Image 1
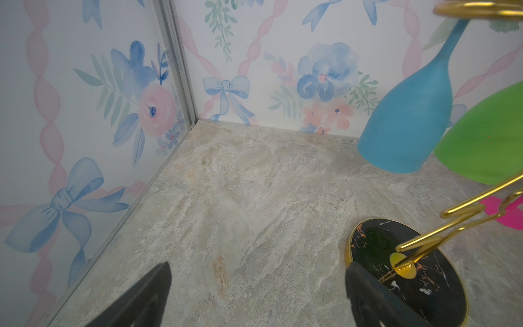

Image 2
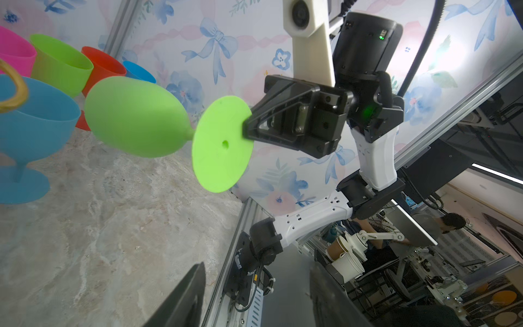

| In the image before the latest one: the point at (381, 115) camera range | 22.8 centimeters. |
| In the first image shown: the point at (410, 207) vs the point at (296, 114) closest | The point at (410, 207). |
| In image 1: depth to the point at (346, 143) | 51.9 centimeters. |
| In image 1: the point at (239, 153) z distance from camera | 48.0 centimeters. |
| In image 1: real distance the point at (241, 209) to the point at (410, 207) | 34.5 centimeters. |
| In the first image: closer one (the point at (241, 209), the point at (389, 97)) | The point at (389, 97). |
